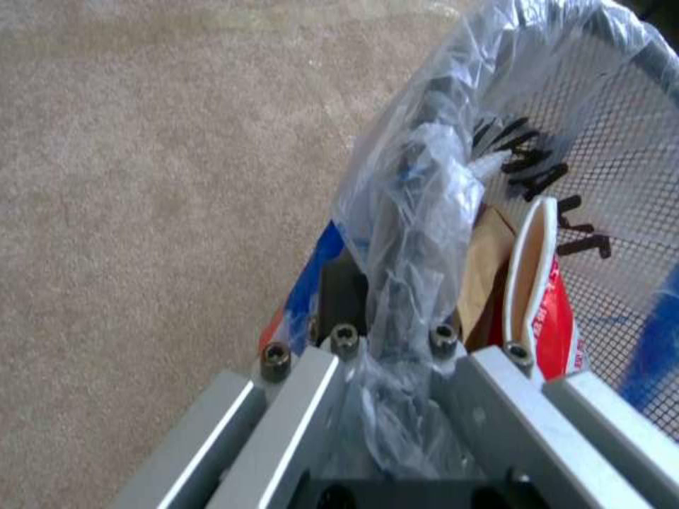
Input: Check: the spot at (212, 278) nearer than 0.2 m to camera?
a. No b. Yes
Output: a
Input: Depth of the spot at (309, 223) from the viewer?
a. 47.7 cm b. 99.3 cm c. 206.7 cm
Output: a
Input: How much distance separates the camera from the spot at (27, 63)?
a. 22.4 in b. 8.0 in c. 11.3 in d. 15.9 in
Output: d
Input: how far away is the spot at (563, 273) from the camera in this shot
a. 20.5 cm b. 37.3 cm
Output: a
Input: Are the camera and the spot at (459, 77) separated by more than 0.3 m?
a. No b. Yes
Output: a
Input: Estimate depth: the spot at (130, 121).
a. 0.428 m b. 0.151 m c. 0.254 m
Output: a
